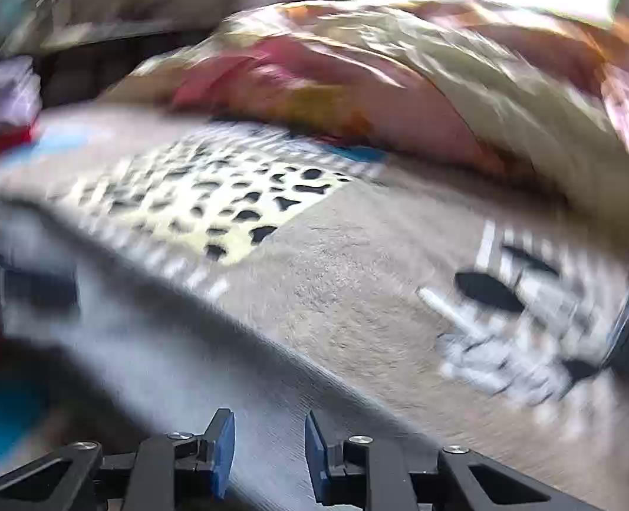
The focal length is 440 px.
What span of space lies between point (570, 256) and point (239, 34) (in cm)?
89.7

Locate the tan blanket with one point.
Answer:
[365,296]

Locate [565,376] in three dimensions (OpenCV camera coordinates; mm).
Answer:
(184, 80, 271)

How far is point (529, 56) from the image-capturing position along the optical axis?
68.8 cm

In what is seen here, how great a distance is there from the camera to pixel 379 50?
724 mm

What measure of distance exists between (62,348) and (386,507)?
0.226 meters

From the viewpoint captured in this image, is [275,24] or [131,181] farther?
[275,24]

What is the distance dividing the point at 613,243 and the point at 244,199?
0.482 m

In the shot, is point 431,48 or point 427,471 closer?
point 427,471

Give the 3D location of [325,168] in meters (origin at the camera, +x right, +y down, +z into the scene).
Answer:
(0.015, -0.114, 0.568)

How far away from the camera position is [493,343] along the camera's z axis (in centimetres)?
29.5

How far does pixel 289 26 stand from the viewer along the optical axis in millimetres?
1076

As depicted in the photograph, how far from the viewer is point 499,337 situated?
0.303 metres

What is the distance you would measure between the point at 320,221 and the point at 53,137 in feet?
1.850

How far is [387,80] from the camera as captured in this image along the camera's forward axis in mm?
664

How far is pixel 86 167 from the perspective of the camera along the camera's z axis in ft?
1.754

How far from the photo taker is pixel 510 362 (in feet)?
0.920

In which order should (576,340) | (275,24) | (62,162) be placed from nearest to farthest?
(576,340), (62,162), (275,24)
